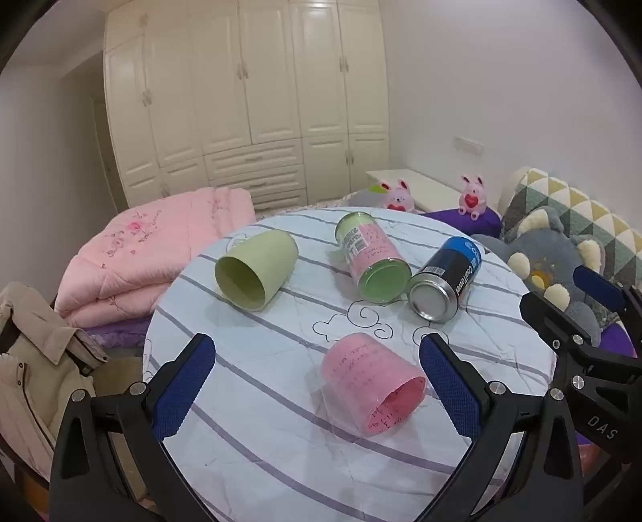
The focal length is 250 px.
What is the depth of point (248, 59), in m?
1.35
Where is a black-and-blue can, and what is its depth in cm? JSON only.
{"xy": [447, 278], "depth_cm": 23.0}
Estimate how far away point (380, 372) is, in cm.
15.6
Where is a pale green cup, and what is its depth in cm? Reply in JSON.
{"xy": [257, 271], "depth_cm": 26.4}
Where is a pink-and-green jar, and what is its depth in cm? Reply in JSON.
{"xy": [370, 257], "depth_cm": 27.1}
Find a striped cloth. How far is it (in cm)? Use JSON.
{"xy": [261, 441], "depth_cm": 16.1}
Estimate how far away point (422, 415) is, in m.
0.17
